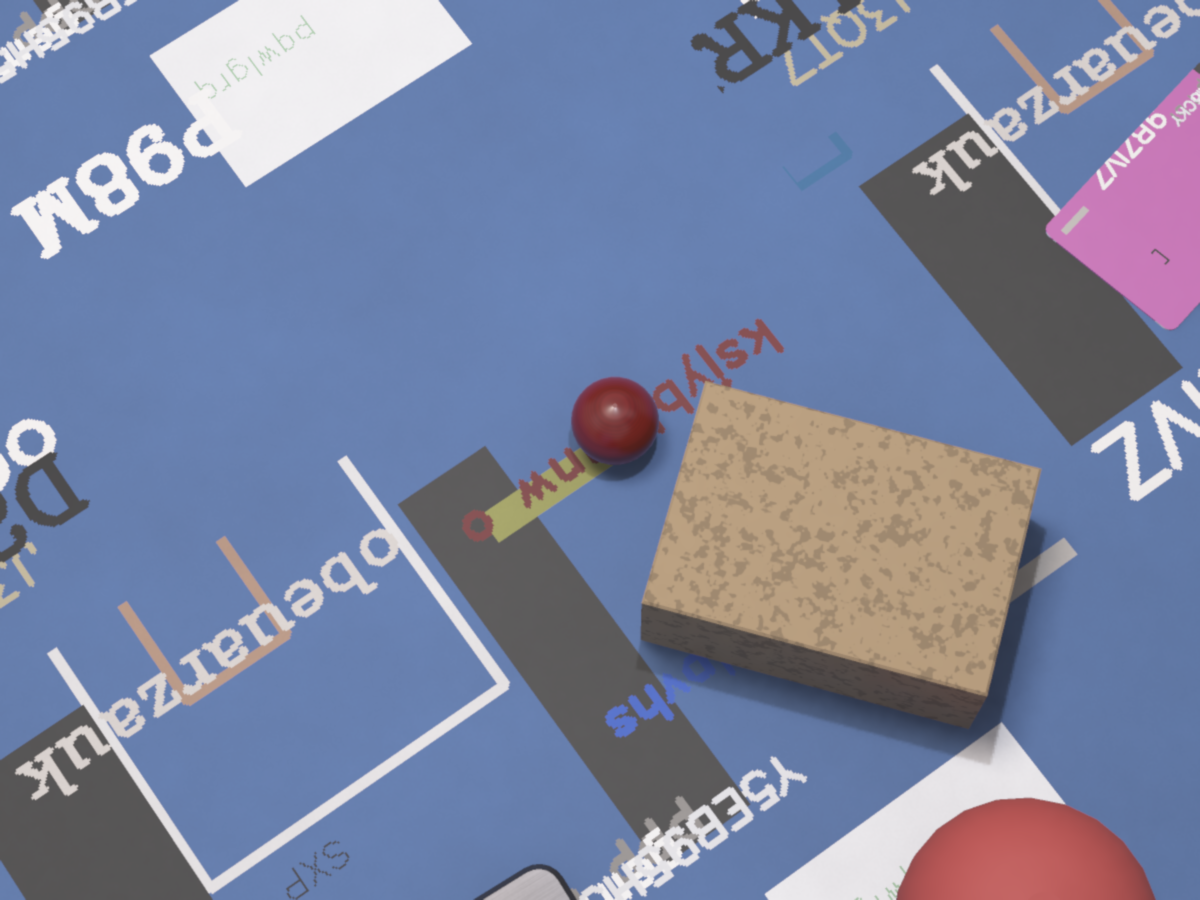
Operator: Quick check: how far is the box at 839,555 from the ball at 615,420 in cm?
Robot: ~8.4 centimetres
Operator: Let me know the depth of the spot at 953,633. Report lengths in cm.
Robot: ~76.7 centimetres
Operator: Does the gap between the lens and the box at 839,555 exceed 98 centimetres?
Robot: no
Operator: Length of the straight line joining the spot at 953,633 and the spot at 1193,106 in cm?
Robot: ~21.9 centimetres
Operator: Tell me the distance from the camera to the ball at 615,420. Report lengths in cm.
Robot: ~80.8 centimetres
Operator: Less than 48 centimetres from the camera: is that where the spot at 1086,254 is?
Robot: no
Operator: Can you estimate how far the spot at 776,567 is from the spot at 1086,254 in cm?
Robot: ~16.5 centimetres
